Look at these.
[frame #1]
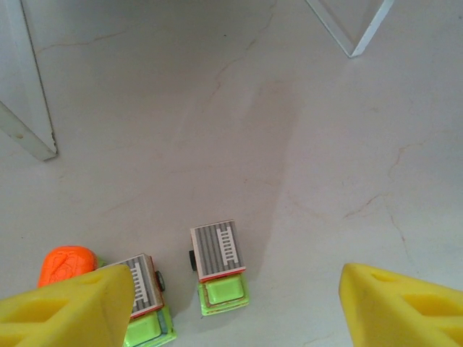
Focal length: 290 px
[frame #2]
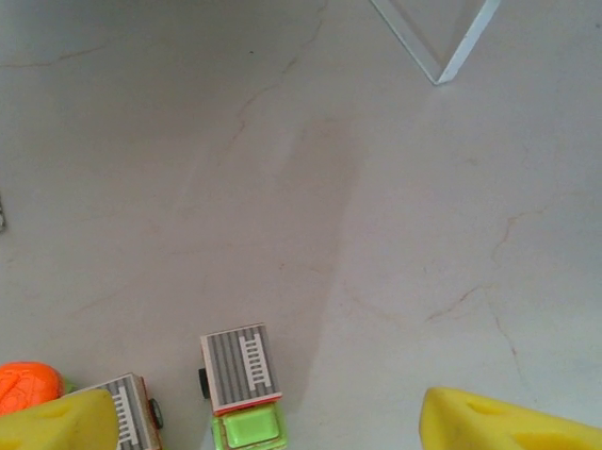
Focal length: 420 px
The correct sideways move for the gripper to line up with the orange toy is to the left.
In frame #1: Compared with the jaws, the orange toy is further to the left in the image.
